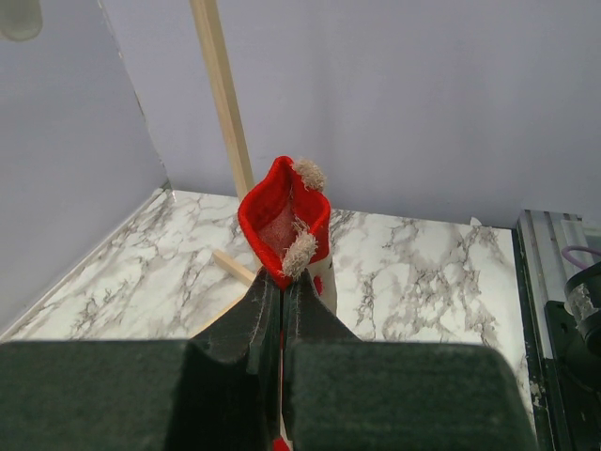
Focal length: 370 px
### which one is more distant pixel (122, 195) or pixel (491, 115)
Pixel (122, 195).

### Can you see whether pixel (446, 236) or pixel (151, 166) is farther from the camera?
Pixel (151, 166).

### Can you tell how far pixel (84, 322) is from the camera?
55.3 cm.

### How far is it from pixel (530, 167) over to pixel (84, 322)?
74.1 cm.

